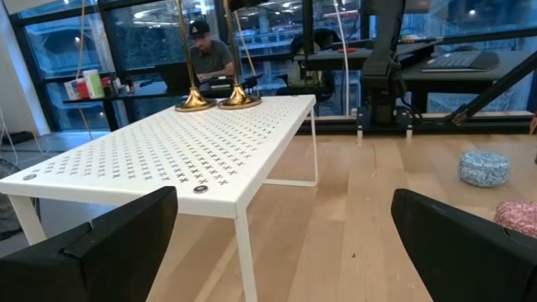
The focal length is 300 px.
(1) For alignment with the gold candle stick holder near <241, 100>, would you move the gripper left or right?
Solution: Left.
(2) Does the TCP fall short of the gold candle stick holder near <241, 100> after 50 centimetres along its heading? (yes/no)
Solution: No.
